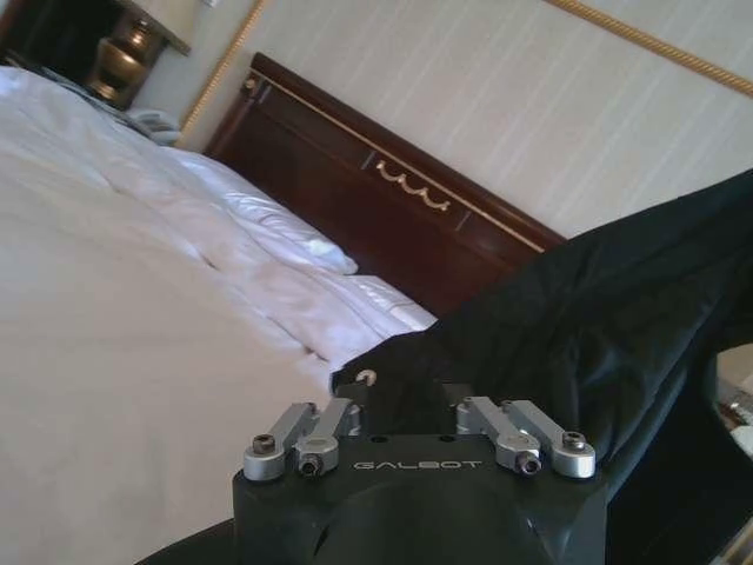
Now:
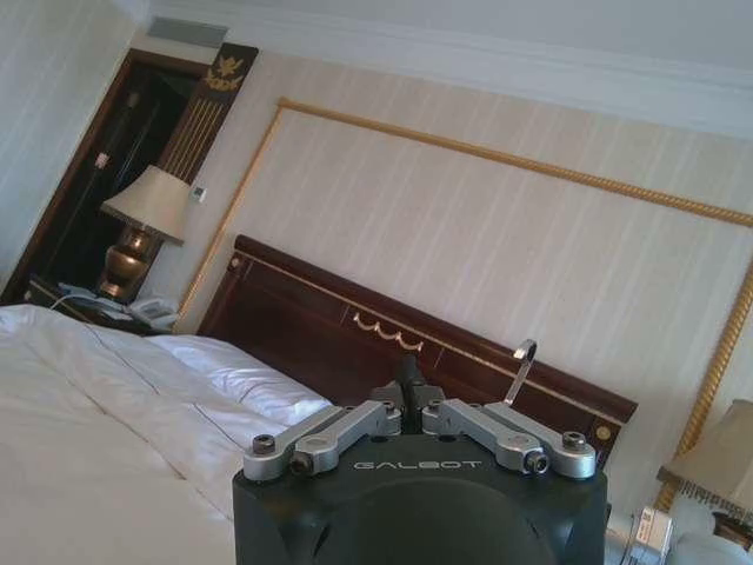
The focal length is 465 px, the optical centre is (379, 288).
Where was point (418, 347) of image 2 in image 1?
[443, 207]
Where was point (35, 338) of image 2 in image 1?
[32, 106]
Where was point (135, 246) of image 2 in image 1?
[134, 43]
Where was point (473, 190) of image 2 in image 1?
[535, 42]
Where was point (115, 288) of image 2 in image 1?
[109, 90]
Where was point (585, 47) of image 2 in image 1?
out of view
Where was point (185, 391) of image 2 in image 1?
[205, 198]
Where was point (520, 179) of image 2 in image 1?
[592, 38]
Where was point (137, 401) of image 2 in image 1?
[161, 190]
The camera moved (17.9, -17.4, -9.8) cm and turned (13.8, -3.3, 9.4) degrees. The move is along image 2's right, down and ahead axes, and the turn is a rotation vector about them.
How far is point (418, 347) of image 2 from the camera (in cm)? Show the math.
Match in image 1: (443, 207)
Lens distortion: small
With the camera's turn undone = (443, 207) rotated by (-13.8, 3.3, -9.4) degrees = (464, 308)
Disparity in x = 464 - 418 = 46 px
Pixels from centre = 464 - 379 = 85 px
Depth = (focal length × move right - pixels from centre × move ahead) / disparity = (465 × 17.9 - 85 × (-9.8)) / 46 = (8323.5 - (-833)) / 46 = 9156.5 / 46 = 199.1 cm
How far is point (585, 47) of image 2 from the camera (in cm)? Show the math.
Match in image 1: out of view, so can't triangulate
Depth ≈ 202.9 cm
